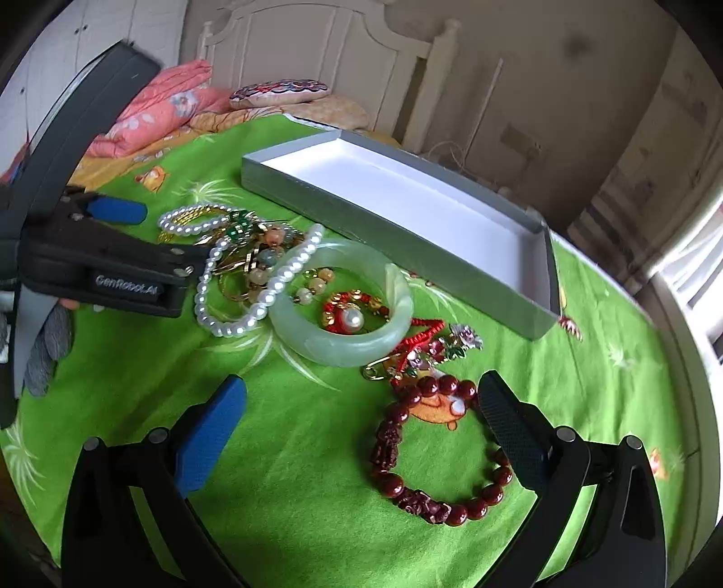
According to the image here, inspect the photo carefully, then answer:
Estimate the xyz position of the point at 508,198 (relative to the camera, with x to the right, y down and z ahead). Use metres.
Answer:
(0.477, -0.332, 0.788)

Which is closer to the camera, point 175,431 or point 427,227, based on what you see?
point 175,431

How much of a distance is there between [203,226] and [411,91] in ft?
3.299

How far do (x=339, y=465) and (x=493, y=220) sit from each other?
11.92 inches

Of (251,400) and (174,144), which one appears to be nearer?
(251,400)

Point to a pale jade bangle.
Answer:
(340,348)

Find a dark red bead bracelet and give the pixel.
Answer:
[404,491]

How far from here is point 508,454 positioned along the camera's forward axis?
75 millimetres

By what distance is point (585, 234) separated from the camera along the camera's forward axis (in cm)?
56.8

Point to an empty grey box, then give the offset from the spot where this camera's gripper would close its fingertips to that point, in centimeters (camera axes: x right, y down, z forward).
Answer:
(406, 234), offset (2.8, -8.0, 5.3)

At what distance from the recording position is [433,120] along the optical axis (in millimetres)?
864

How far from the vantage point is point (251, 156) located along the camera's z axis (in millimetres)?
218

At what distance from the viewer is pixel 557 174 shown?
0.754 metres

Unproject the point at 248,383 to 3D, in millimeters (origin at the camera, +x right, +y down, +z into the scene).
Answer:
(-55, 41, 121)

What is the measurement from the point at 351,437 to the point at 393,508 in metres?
0.040

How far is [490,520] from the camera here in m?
0.095

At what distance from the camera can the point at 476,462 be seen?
0.117 metres

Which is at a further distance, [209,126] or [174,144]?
[209,126]

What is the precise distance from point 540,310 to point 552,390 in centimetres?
5.9

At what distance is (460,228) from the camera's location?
26.4 cm
